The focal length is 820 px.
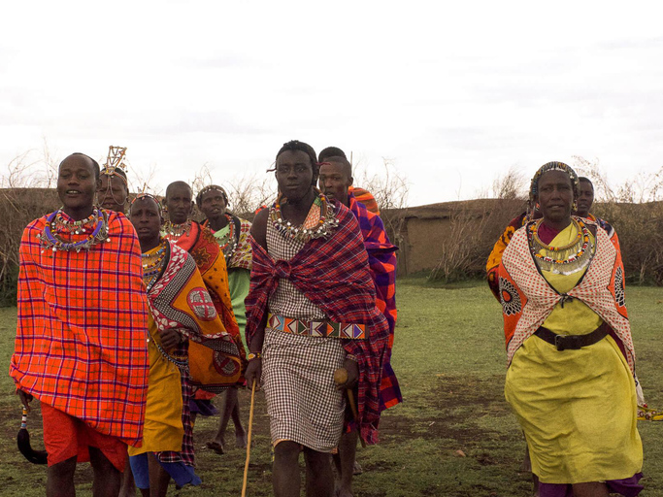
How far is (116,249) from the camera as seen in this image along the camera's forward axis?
4426mm

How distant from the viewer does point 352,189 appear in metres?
6.46

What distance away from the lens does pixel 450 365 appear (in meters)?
10.5

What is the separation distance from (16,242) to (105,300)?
51.0ft

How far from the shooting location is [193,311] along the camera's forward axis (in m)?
5.39

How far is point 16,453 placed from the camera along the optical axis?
6520 mm

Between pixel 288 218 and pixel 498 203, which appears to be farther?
pixel 498 203

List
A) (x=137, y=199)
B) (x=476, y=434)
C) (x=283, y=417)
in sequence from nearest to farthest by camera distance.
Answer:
(x=283, y=417) → (x=137, y=199) → (x=476, y=434)

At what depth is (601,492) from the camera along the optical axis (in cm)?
439

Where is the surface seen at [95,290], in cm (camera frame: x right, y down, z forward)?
(-126, 23, 434)

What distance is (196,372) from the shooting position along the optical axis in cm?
573

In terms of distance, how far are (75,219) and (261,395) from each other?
5307mm

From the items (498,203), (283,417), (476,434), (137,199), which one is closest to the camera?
(283,417)

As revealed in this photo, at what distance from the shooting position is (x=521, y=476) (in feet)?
19.2

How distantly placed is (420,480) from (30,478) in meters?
2.80

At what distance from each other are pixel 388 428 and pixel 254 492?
2044 mm

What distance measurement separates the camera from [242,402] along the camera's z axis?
8696 millimetres

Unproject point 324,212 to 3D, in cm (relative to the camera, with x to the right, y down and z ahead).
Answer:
(-4, -21, 465)

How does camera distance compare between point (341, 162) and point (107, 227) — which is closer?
point (107, 227)

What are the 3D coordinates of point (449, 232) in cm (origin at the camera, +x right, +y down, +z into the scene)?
(374, -51, 2585)

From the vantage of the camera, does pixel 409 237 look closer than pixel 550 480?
No

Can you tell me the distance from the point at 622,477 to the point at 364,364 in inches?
58.7

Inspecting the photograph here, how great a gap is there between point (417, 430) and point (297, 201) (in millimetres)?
3287
